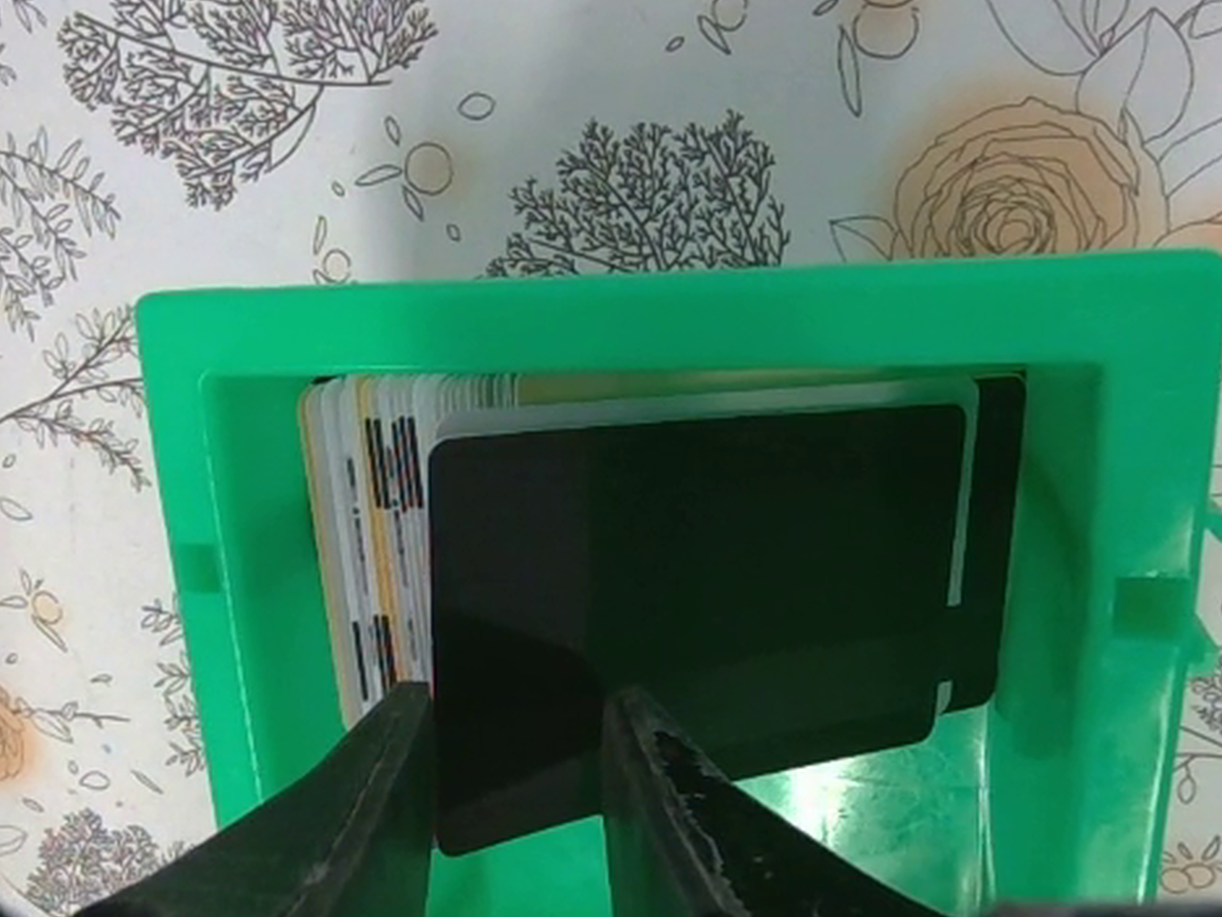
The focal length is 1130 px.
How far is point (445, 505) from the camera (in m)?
0.142
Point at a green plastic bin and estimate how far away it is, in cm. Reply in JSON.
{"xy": [933, 826], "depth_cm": 20.8}
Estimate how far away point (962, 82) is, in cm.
17.4
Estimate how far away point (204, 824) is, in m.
0.264
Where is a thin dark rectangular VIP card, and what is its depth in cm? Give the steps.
Position in the image: (740, 563)
Endpoints: (434, 647), (1002, 585)
Apparent size = sqrt((1002 - 434)^2 + (647 - 585)^2) = 571 px
True size ≈ 8.2 cm
Depth = focal length * true size / apparent size = 1130 * 8.2 / 571 = 16.2 cm
